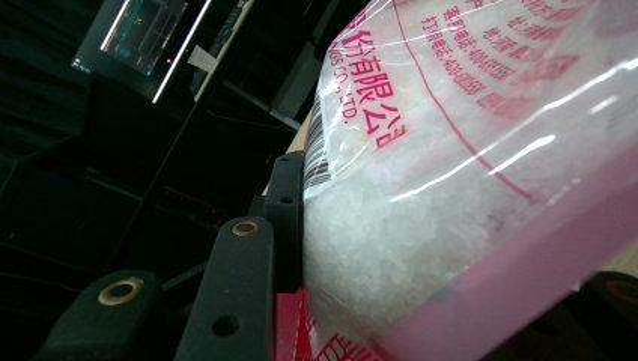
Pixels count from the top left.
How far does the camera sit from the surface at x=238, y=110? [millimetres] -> 1727 mm
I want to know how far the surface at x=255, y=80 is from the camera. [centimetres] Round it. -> 176 cm
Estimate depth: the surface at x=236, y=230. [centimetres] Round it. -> 7 cm
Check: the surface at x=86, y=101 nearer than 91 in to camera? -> Yes
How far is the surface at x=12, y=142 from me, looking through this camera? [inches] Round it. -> 65 in
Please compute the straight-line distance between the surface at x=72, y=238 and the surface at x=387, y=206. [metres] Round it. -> 1.66 m
